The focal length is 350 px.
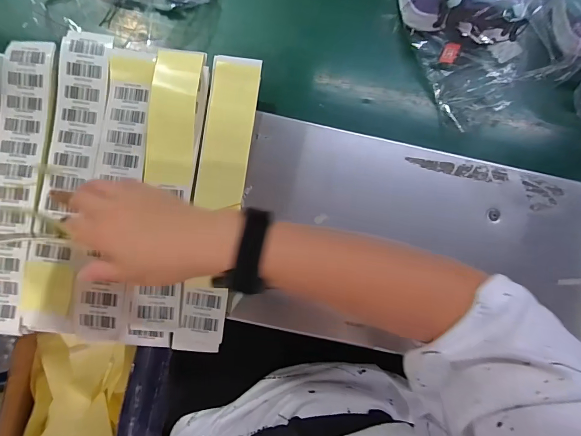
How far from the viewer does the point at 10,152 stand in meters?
0.368

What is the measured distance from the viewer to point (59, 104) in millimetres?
378

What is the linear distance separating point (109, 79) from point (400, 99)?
0.347 metres

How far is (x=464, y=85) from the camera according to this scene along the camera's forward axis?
1.514 ft

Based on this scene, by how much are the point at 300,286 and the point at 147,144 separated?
236mm

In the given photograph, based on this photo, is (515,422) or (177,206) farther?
(177,206)

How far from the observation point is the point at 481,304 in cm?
25.3

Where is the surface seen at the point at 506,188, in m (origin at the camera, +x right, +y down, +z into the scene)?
(0.253, -0.035, 0.435)

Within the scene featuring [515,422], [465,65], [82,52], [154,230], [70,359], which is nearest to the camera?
[515,422]

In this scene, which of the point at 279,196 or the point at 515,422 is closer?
the point at 515,422

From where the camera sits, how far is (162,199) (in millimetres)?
302

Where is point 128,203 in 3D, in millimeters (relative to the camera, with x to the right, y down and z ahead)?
(-140, -13, 297)

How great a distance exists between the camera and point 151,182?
37.9cm

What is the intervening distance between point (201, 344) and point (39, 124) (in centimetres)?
30.2

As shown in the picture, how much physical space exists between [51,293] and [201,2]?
38.1 centimetres

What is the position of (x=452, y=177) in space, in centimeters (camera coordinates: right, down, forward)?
(19.1, -4.8, 43.3)

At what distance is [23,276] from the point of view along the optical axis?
359 mm

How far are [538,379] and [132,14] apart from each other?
535 mm

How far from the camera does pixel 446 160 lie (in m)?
0.436

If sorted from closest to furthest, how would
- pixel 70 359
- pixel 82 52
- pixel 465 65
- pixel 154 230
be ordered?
pixel 154 230 → pixel 82 52 → pixel 465 65 → pixel 70 359

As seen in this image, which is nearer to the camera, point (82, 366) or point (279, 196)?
point (279, 196)

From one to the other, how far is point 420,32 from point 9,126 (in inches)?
19.44

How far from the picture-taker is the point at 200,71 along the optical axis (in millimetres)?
386
